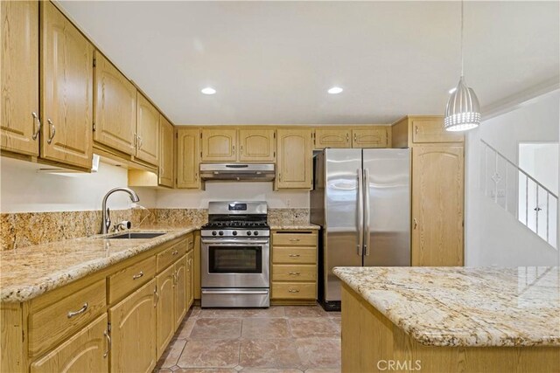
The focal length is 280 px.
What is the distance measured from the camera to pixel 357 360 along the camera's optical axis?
3.89 feet

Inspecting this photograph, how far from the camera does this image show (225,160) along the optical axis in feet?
11.9

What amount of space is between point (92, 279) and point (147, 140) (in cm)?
173

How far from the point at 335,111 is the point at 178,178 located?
6.97 feet

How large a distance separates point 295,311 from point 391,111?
8.15 feet

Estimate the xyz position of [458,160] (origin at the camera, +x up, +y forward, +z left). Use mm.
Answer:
(299, 3232, -2038)

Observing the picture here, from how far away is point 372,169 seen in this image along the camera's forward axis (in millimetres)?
3182

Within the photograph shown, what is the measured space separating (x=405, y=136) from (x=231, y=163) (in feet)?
6.94

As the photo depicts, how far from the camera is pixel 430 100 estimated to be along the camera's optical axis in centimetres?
279

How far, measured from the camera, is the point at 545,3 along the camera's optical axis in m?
1.45

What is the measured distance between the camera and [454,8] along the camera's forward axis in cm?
146

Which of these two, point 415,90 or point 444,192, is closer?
point 415,90

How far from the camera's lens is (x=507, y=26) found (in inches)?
63.8

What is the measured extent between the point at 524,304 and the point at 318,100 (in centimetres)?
229

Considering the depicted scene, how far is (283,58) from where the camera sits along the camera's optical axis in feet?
6.38

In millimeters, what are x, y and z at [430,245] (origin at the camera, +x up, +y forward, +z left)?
(-672, 3203, -1694)

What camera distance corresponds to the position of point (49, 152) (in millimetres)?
1377

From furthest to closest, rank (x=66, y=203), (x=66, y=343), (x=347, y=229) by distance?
1. (x=347, y=229)
2. (x=66, y=203)
3. (x=66, y=343)

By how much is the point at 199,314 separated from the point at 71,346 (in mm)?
2116

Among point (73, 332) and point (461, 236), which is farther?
point (461, 236)

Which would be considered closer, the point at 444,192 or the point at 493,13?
the point at 493,13

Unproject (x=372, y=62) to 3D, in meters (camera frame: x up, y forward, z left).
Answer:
(0.88, 2.01, -0.66)

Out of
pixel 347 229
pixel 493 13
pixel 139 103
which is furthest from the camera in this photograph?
pixel 347 229
